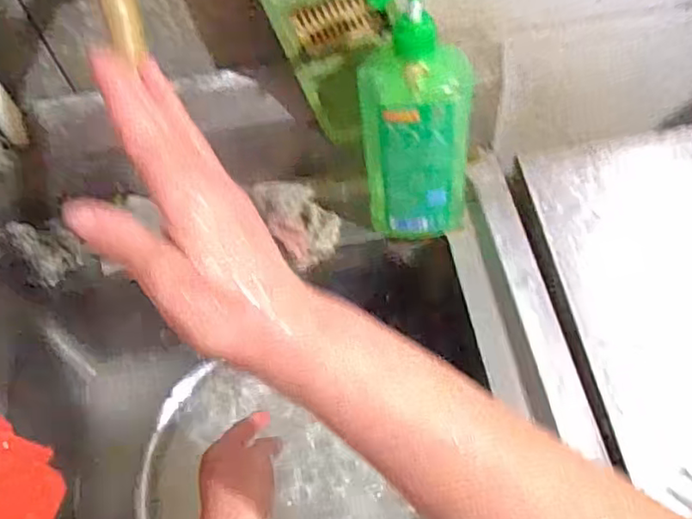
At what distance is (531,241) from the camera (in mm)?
618

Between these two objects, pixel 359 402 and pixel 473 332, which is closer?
pixel 359 402

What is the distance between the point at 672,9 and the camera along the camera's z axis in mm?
630

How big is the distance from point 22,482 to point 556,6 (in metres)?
0.628

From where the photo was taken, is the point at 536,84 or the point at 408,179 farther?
the point at 536,84

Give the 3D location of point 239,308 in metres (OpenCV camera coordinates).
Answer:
(-0.045, 0.021, 0.264)

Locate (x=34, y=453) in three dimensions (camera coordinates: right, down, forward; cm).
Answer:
(-24.8, 15.5, 49.6)

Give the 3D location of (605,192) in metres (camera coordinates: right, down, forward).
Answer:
(0.262, -0.068, 0.629)

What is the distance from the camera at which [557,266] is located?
59.2 cm

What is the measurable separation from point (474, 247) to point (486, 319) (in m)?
0.078

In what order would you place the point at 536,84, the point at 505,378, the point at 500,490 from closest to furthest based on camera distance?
the point at 500,490
the point at 505,378
the point at 536,84

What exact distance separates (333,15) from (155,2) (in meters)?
0.157

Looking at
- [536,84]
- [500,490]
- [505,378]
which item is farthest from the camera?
[536,84]

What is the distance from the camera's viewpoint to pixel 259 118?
623 mm

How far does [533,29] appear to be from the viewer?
0.618 m

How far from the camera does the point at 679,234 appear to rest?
59.9cm

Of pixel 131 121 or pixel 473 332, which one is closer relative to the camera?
pixel 131 121

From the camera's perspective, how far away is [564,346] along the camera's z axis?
1.814 ft

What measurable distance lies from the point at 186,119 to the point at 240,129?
330 millimetres

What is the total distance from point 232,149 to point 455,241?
0.247 meters

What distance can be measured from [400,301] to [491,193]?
0.155 m

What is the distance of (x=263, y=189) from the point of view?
68.9cm

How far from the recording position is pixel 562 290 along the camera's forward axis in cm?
58.0
